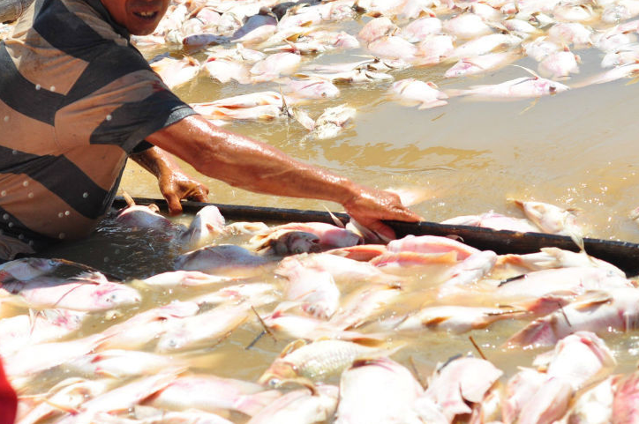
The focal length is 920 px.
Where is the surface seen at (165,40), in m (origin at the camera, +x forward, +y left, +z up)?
(6.38, 1.07, 1.19)

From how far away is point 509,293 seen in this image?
2.71m

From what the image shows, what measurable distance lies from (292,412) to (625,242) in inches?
48.8

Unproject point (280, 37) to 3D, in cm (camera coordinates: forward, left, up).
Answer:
(596, 26, 114)

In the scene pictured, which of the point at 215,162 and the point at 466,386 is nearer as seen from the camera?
the point at 466,386

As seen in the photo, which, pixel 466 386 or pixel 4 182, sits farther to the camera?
pixel 4 182

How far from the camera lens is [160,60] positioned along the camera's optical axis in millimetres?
5902

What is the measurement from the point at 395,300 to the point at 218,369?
1.97 feet

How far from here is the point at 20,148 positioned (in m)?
3.19

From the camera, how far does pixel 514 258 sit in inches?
114

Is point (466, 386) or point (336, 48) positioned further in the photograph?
point (336, 48)

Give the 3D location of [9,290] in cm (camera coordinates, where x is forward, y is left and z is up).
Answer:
(313, 106, -27)

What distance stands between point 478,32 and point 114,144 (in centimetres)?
304

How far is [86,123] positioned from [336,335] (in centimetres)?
118

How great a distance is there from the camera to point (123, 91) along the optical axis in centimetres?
299

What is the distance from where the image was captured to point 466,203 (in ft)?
11.5

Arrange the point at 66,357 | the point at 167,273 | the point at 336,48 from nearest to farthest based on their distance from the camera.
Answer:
the point at 66,357, the point at 167,273, the point at 336,48

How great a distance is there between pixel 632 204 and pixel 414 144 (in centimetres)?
116

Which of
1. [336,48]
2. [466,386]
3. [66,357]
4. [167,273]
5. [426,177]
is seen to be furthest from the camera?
[336,48]

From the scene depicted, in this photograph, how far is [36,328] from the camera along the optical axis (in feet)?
9.33

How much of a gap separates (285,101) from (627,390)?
3.01m

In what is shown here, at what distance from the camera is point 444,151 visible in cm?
402

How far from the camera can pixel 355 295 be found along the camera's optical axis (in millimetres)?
2831
